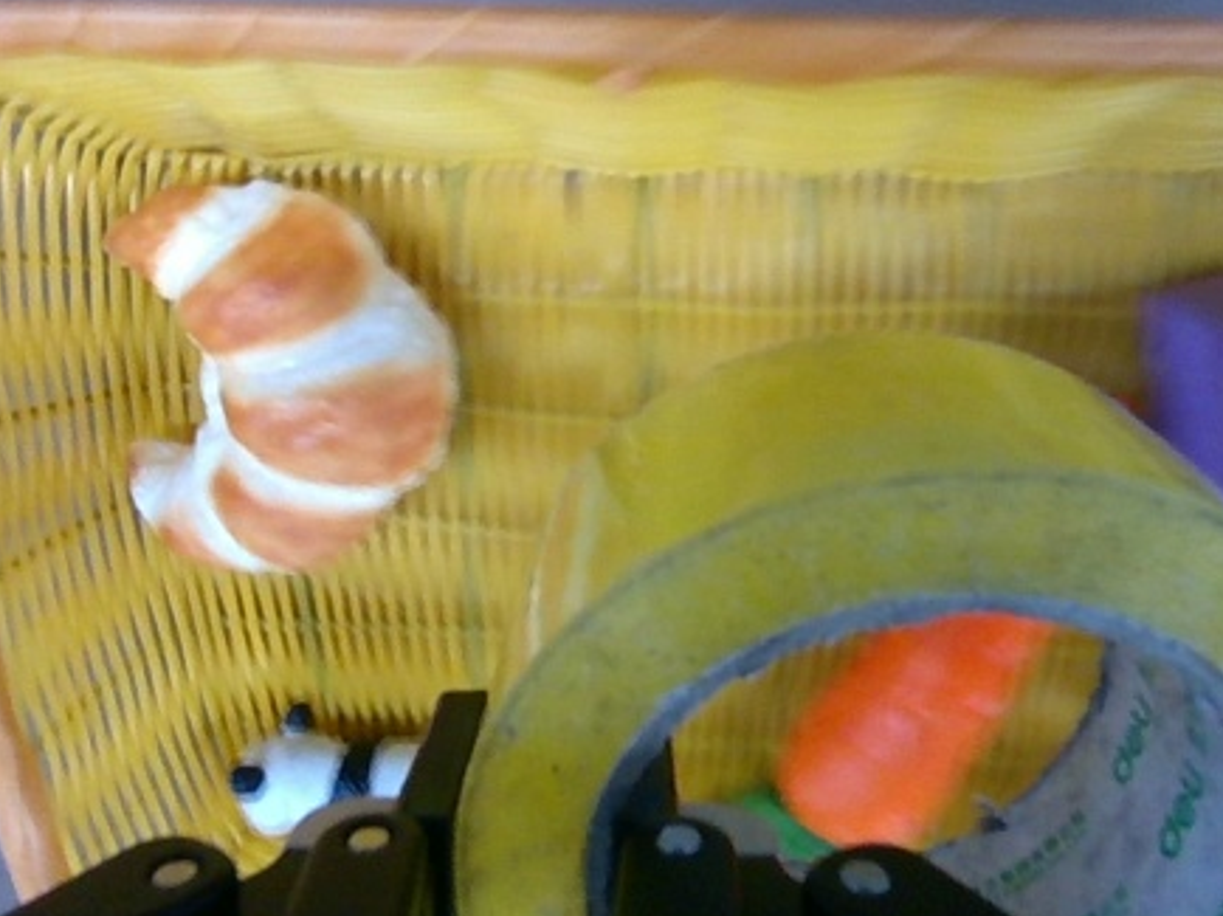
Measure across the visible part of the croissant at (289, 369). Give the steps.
Physical size ~ 9.1 cm
Edge pixels: (274, 185), (306, 567)
Size in the image = sqrt((306 - 274)**2 + (567 - 185)**2) = 383 px
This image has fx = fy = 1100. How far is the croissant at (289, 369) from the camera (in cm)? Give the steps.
Distance = focal length * physical size / size in the image = 1100 * 9.1 / 383 = 26.1 cm
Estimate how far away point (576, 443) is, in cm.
29.7
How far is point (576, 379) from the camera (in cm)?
29.1
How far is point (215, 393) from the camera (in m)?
0.26
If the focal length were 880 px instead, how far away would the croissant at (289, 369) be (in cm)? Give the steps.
Distance = focal length * physical size / size in the image = 880 * 9.1 / 383 = 20.9 cm
